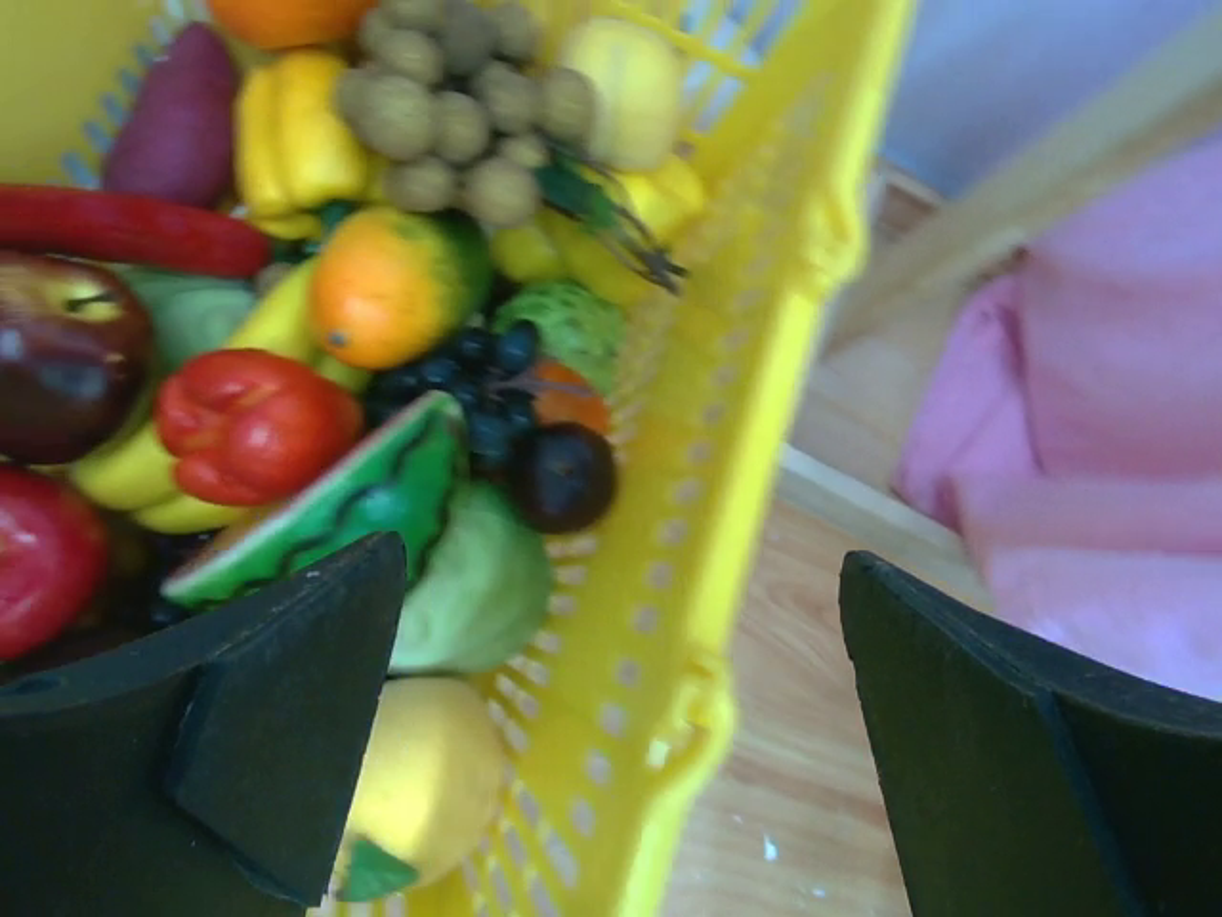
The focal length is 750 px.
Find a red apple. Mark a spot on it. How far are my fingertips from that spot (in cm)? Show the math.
Where the fingertips would meet: pixel (618, 558), depth ≈ 14.9 cm
Red apple: pixel (73, 325), depth ≈ 26.7 cm
Ahead = object depth − fingertip depth = 26.7 − 14.9 = 11.8 cm
Right of the fingertips ≈ -19.9 cm
Down from the fingertips ≈ -6.9 cm
Straight-line distance = √(ahead² + right² + down²) = √(11.8² + (-19.9)² + (-6.9)²) = 24.1 cm
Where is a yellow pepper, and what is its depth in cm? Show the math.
Location: (302, 161)
Edge pixels: (275, 62), (319, 234)
Size in the image = √((319 − 275)² + (234 − 62)²) = 178 px
Real size ≈ 7.6 cm
Distance = focal length × real size ÷ size in the image = 750 × 7.6 ÷ 178 = 32.0 cm
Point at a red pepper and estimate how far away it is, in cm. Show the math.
Location: (252, 421)
Edge pixels: (259, 350), (259, 505)
Size in the image = 505 − 350 = 155 px
Real size ≈ 5.7 cm
Distance = focal length × real size ÷ size in the image = 750 × 5.7 ÷ 155 = 27.6 cm
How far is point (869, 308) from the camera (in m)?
0.45
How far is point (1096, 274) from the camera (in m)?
0.44
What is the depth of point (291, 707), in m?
0.10
